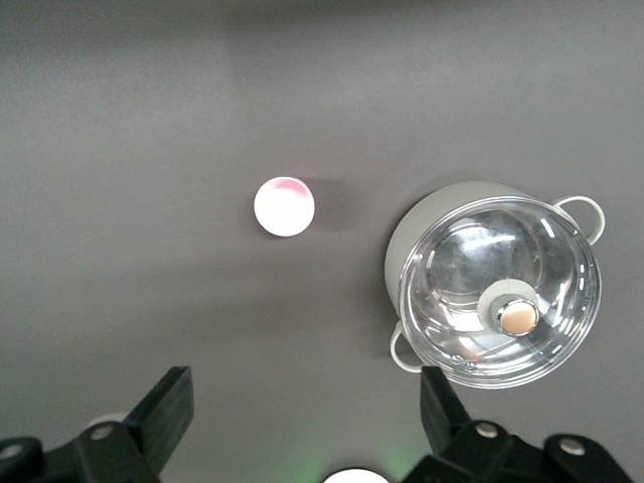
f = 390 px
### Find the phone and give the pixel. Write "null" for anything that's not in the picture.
null

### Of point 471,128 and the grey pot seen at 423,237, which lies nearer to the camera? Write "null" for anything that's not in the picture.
The grey pot seen at 423,237.

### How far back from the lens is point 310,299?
622 millimetres.

